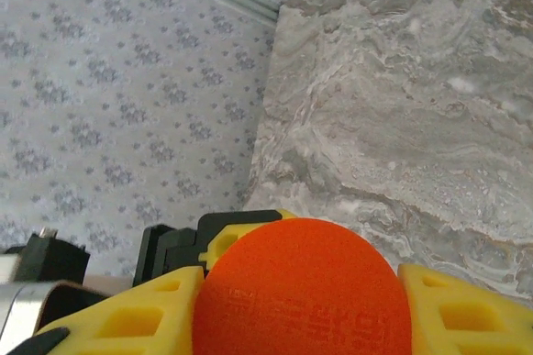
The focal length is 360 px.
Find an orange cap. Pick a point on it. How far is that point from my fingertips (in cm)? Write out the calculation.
Where the fingertips would meet: pixel (298, 287), depth: about 9.3 cm
Orange cap: pixel (300, 297), depth: about 7.7 cm
Forward = object depth - fingertip depth = 7.7 - 9.3 = -1.6 cm
Right of the fingertips: about 0.0 cm
Down from the fingertips: about -0.4 cm
Distance = sqrt(forward^2 + right^2 + down^2) = sqrt((-1.6)^2 + 0.0^2 + (-0.4)^2) = 1.6 cm
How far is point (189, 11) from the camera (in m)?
0.72
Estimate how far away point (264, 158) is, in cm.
67.3
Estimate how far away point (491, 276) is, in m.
0.30
